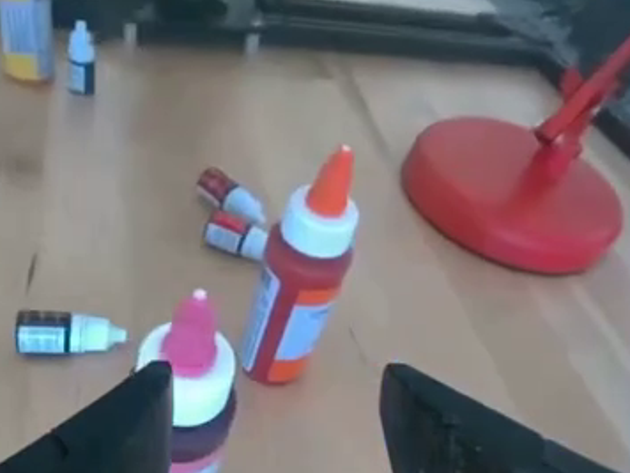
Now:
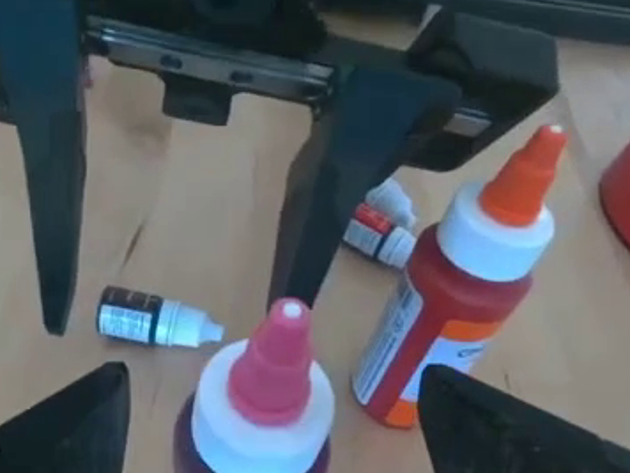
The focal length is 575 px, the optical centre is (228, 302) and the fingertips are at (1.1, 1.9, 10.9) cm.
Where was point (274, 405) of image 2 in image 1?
[194, 362]
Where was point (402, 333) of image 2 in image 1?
[268, 308]
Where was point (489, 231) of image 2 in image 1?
[315, 223]
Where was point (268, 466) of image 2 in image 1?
[193, 408]
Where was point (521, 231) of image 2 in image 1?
[337, 220]
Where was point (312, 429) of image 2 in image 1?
[221, 378]
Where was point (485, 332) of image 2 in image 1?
[327, 297]
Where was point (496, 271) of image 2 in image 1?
[327, 251]
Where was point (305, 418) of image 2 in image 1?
[215, 370]
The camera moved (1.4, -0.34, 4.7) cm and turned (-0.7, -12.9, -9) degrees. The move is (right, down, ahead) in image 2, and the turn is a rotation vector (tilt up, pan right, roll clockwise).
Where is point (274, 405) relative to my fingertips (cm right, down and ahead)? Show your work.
Match in image 1: (194, 362)
Lens distortion: small
With the camera's turn undone = (194, 362) rotated by (0.7, 12.9, 9) degrees = (315, 360)
Parallax in y = 360 - 405 = -45 px
Pixels from centre = 360 - 302 = 58 px
Depth = (focal length * move down - pixels from centre * move ahead) / parallax = (575 * (-0.34) - 58 * 4.7) / (-45) = (-195.5 - 272.6) / (-45) = -468.1 / (-45) = 10.4 cm
Right of the camera = (x - centre x) * depth / focal length = (274 - 228) * 10.4 / 575 = 0.8 cm
Down from the camera = (y - centre y) * depth / focal length = (405 - 302) * 10.4 / 575 = 1.9 cm
Offset = (right, down, depth) - fingertips = (0.8, 1.9, 10.4) - (1.1, 1.9, 10.9) = (-0.3, 0.0, -0.5) cm
Between the fingers? yes
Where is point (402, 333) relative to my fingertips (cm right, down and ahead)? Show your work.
Match in image 1: (268, 308)
Lens distortion: small
With the camera's turn undone = (268, 308) rotated by (0.7, 12.9, 9) degrees = (401, 318)
Parallax in y = 318 - 333 = -15 px
Pixels from centre = 318 - 302 = 16 px
Depth = (focal length * move down - pixels from centre * move ahead) / parallax = (575 * (-0.34) - 16 * 4.7) / (-15) = (-195.5 - 75.2) / (-15) = -270.7 / (-15) = 18.0 cm
Right of the camera = (x - centre x) * depth / focal length = (402 - 228) * 18.0 / 575 = 5.4 cm
Down from the camera = (y - centre y) * depth / focal length = (333 - 302) * 18.0 / 575 = 1.0 cm
Offset = (right, down, depth) - fingertips = (5.4, 1.0, 18.0) - (1.1, 1.9, 10.9) = (4.3, -0.9, 7.1) cm
Between the fingers? no
